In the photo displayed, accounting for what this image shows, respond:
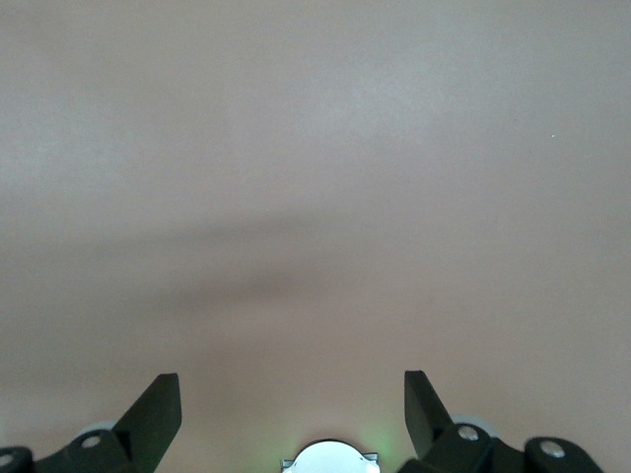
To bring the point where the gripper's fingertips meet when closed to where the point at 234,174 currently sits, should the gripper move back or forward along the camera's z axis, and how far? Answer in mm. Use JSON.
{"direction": "forward", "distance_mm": 453}

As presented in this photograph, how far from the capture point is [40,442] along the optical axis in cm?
75.3

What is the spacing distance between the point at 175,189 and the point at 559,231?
63.6 cm

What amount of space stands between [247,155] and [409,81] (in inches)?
10.78

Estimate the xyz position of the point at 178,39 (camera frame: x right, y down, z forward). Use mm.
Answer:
(-210, -299, 571)

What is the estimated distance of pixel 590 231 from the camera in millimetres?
622

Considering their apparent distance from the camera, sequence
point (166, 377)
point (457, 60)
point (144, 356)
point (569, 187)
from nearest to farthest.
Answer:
1. point (166, 377)
2. point (457, 60)
3. point (569, 187)
4. point (144, 356)

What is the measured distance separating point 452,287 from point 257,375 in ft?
1.26

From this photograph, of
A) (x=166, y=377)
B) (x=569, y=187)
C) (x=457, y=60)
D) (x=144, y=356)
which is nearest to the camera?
(x=166, y=377)

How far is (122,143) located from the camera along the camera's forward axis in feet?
2.00

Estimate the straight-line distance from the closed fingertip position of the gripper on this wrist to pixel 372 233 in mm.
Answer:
485

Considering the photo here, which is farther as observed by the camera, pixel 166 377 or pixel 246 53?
pixel 246 53

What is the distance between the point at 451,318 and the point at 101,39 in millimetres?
721

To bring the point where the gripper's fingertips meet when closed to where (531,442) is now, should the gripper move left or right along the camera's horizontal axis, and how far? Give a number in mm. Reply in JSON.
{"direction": "right", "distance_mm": 67}

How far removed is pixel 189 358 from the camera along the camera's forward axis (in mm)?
698

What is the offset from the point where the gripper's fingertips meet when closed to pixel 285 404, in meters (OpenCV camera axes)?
(-0.051, 0.254, 0.552)

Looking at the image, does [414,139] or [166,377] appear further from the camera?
[414,139]

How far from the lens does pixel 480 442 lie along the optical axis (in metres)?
0.10

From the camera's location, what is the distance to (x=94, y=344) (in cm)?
69.7

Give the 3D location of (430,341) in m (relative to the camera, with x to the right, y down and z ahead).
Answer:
(0.200, 0.184, 0.676)

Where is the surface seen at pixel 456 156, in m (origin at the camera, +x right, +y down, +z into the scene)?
(0.219, -0.129, 0.600)

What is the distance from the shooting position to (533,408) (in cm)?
70.3

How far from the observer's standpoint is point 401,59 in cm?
56.9

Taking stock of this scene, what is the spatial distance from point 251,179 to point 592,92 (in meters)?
0.54

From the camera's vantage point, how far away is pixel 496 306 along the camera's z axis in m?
0.66

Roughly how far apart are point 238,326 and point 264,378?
114 mm
